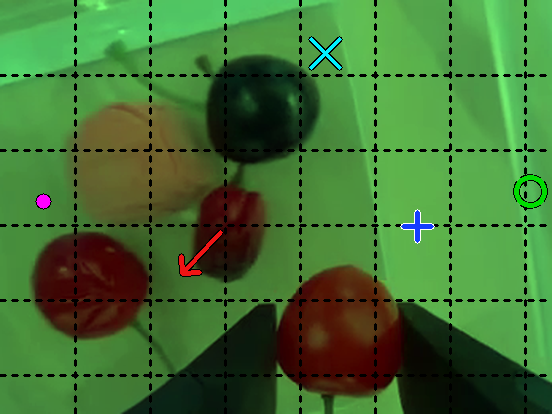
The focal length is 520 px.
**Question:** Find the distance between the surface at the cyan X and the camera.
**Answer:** Judging by eye, the surface at the cyan X is 5.0 inches from the camera.

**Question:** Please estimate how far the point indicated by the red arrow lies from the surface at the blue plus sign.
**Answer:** The distance of the point indicated by the red arrow from the surface at the blue plus sign is about 2.4 inches.

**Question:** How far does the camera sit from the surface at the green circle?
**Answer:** The depth of the surface at the green circle is 4.9 inches.

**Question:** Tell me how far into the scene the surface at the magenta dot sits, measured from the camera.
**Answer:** The camera is separated from the surface at the magenta dot by 5.3 inches.

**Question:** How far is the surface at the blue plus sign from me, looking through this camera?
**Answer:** The camera depth at the surface at the blue plus sign is 5.0 inches.

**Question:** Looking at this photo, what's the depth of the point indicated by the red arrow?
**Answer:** The distance from the camera to the point indicated by the red arrow is 5.2 inches.

